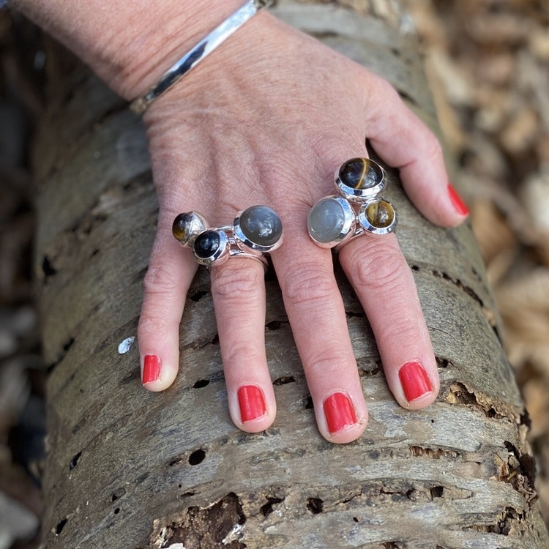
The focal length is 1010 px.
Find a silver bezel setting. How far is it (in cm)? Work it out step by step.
Position in the image: (361, 192)
Endpoints: (340, 189), (387, 181)
Apparent size = sqrt((387 - 340)**2 + (189 - 181)**2) = 48 px
Actual size ~ 1.7 cm
Depth = focal length * actual size / apparent size = 1010 * 1.7 / 48 = 35.8 cm
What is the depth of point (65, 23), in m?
0.389
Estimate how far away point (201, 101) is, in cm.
38.6
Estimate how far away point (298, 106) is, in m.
0.373
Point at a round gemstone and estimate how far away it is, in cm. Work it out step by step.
Position in the image: (326, 220)
Endpoints: (320, 241), (332, 198)
Apparent size = sqrt((332 - 320)**2 + (241 - 198)**2) = 45 px
Actual size ~ 1.5 cm
Depth = focal length * actual size / apparent size = 1010 * 1.5 / 45 = 33.7 cm
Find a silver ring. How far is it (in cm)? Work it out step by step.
Position in the image: (230, 238)
Endpoints: (176, 239), (282, 232)
Apparent size = sqrt((282 - 176)**2 + (239 - 232)**2) = 106 px
Actual size ~ 3.6 cm
Depth = focal length * actual size / apparent size = 1010 * 3.6 / 106 = 34.3 cm
